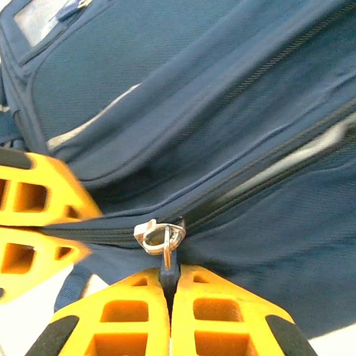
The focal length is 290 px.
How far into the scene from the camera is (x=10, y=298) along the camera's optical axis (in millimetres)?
97

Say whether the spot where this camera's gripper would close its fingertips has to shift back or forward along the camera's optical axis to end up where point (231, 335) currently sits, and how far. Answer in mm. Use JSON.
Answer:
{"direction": "back", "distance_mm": 34}

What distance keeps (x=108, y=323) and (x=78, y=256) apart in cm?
5.0

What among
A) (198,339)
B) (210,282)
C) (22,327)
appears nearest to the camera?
(198,339)

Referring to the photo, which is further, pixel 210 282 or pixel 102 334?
pixel 210 282

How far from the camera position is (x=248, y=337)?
5.9 cm

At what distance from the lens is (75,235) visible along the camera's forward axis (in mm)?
103

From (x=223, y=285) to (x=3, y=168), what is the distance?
77 mm

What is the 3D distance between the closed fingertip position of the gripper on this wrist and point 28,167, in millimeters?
61

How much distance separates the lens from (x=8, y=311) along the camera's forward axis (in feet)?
0.92

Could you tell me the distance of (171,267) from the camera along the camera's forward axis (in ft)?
0.27

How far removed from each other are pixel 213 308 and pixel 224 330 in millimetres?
14

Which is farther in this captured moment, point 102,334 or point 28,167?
point 28,167

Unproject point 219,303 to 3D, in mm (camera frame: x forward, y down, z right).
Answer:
(73, 31, 10)

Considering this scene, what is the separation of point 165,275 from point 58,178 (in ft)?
0.17

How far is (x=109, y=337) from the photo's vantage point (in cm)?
6.0

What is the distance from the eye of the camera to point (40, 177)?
0.10 metres

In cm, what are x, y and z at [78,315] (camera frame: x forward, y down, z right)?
(6.3, 3.0, -2.2)

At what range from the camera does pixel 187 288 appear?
3.02 inches

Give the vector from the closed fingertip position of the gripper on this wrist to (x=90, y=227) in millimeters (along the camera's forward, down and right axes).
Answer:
(9, -16, -30)

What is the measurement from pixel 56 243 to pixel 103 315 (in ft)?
0.15

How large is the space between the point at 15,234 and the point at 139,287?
4.9 centimetres

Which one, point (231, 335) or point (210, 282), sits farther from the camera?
point (210, 282)

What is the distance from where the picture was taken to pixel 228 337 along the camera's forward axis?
0.06 m

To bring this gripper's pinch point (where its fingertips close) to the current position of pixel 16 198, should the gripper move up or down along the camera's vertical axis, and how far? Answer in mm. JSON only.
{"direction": "up", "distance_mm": 27}

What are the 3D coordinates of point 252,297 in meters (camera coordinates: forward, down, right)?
(0.073, 0.029, 0.018)

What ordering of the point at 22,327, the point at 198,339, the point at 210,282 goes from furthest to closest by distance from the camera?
the point at 22,327
the point at 210,282
the point at 198,339
